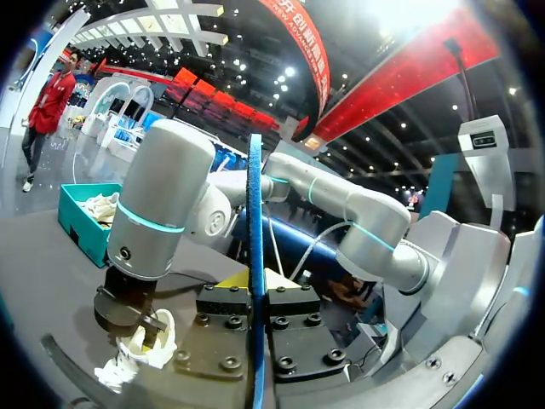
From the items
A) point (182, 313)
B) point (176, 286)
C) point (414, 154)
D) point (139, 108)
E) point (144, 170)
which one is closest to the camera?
point (144, 170)

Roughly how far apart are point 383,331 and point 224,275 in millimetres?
1128

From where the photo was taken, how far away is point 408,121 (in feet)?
12.084

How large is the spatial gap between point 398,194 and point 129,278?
8656mm

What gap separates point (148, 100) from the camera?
4.175 m

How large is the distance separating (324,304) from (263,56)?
6.289m

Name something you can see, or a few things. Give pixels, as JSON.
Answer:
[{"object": "insole", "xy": [255, 213]}]

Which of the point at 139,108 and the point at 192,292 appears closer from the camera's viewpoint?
the point at 192,292

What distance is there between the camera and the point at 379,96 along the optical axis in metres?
3.205

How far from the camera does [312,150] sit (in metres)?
6.816

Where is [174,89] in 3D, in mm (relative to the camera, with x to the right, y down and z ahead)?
(-3836, -4767, 5788)

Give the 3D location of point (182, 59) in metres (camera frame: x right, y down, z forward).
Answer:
(-3.377, -5.883, 5.022)

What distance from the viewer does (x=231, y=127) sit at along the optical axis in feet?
21.995

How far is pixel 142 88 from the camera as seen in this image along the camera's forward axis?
3.700 metres

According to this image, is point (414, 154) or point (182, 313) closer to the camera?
point (182, 313)

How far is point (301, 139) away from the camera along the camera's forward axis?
6477mm

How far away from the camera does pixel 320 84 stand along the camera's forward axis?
3842 mm

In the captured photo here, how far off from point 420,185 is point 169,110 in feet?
35.821
